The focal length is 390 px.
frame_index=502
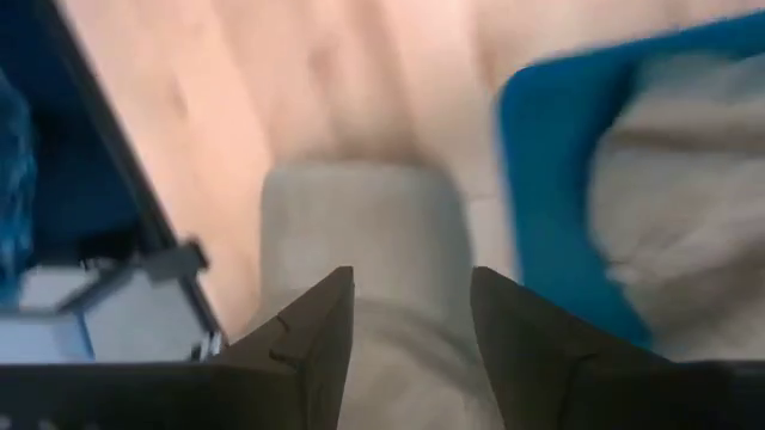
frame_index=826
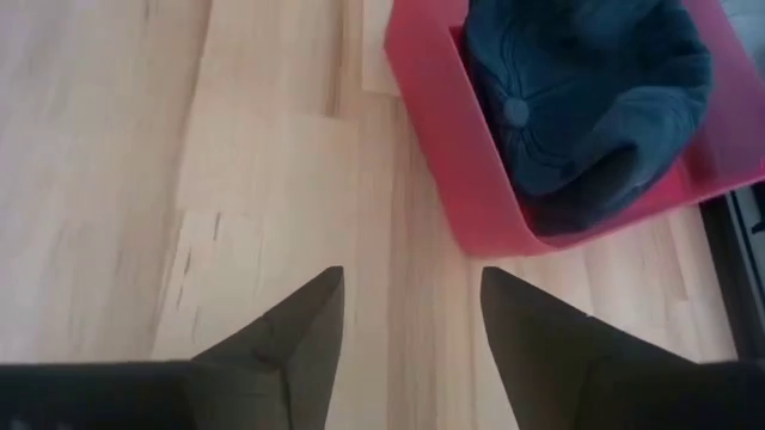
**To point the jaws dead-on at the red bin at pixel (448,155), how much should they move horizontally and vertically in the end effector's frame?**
right: 2.7 centimetres, up: 1.2 centimetres

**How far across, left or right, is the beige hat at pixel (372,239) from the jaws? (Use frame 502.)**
left: 1.6 centimetres

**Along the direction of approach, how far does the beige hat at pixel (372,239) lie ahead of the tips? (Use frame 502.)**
~12.0 centimetres

